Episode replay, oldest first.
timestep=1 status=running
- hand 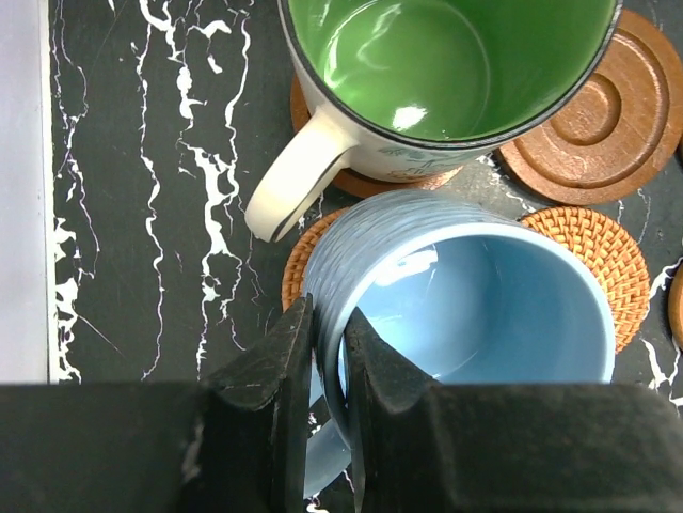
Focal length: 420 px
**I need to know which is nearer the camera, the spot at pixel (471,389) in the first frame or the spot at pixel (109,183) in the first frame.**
The spot at pixel (471,389) in the first frame

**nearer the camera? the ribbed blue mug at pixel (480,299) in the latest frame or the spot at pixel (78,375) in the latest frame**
The ribbed blue mug at pixel (480,299) in the latest frame

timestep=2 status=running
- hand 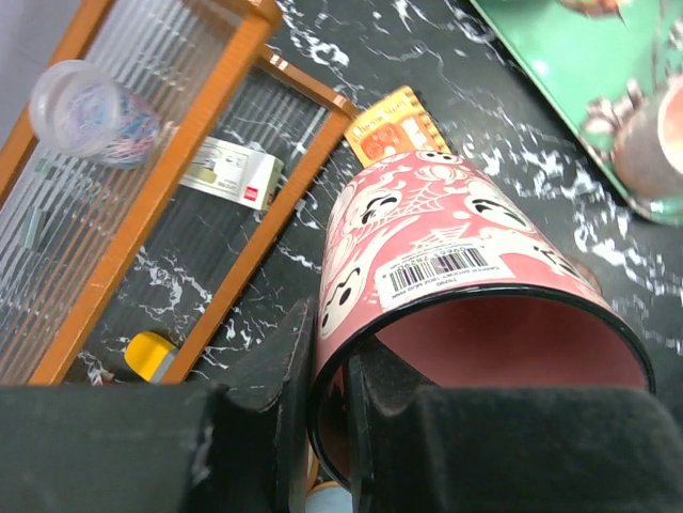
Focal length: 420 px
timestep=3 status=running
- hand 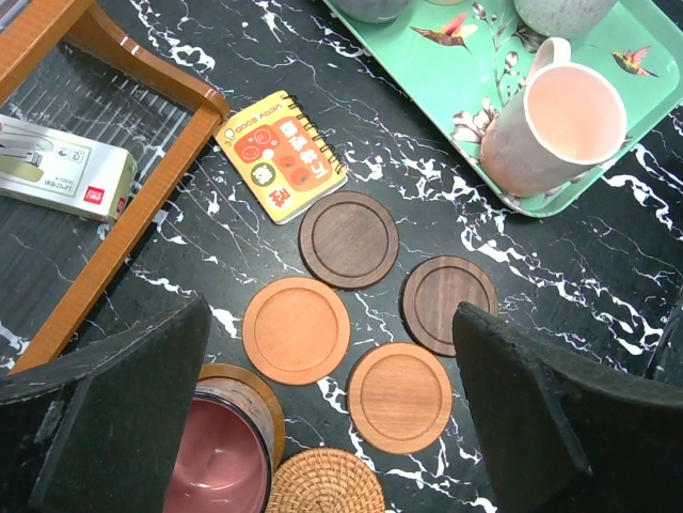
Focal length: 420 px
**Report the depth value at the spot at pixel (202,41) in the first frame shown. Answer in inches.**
9.4 inches

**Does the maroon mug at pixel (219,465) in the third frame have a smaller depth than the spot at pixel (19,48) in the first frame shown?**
No

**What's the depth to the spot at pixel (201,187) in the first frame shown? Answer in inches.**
9.7 inches

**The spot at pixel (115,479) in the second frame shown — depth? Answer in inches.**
1.2 inches

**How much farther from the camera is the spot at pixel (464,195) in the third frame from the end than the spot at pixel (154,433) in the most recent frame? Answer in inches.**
5.5 inches

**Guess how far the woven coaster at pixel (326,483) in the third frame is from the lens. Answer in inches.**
12.9 inches

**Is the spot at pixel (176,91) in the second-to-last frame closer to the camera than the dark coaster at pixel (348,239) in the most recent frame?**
Yes

